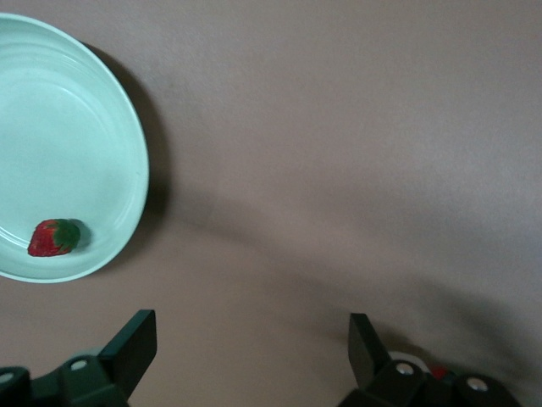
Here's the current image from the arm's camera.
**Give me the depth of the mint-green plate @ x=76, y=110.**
10.0in.

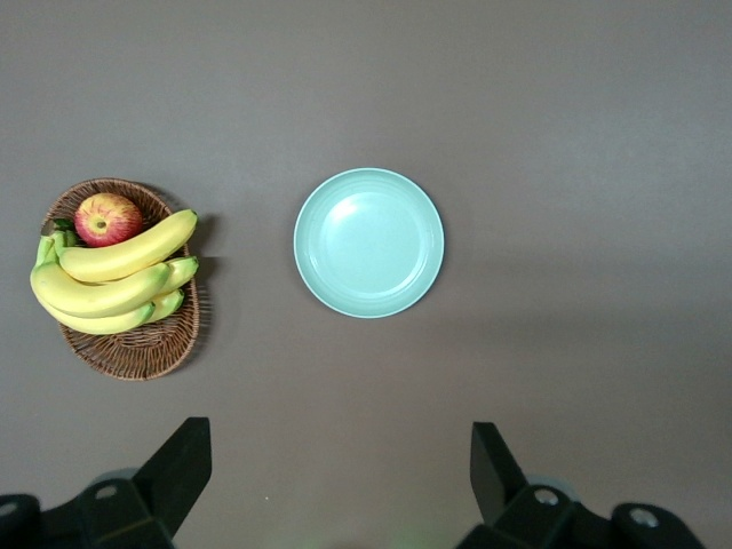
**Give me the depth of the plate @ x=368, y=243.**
23.9in.

